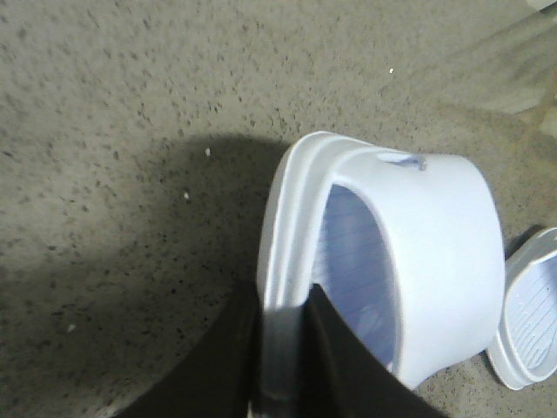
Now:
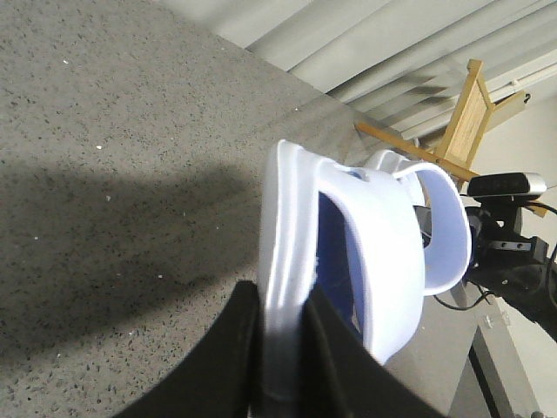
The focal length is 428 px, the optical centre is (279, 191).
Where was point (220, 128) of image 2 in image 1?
[436, 60]
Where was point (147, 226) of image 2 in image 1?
hidden
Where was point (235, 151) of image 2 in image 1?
[451, 88]
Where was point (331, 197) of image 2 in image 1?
moved
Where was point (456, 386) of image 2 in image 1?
out of view
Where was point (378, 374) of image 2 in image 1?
on the gripper
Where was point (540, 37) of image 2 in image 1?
out of view
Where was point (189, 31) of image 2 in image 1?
out of view
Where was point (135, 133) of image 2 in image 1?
[355, 68]
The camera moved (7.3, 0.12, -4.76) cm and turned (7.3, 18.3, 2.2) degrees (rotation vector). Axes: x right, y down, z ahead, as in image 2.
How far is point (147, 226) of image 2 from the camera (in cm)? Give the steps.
Same point in image 1: hidden, so can't triangulate
Depth by eye ≈ 33.4 cm
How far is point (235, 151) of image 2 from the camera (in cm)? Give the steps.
Same point in image 1: (451, 88)
Lens distortion: small
Corrected for the turn = (451, 88) rotated by (-7.3, -18.3, -2.2) degrees = (301, 146)
Disparity in x = 301 − 235 = 66 px
Pixels from centre = 301 − 279 = 22 px
Depth = (focal length × move right − pixels from centre × move ahead) ÷ disparity = (428 × 7.3 − 22 × (-4.76)) ÷ 66 = (3124.4 − (-104.72)) ÷ 66 = 3229.12 ÷ 66 = 48.9 cm
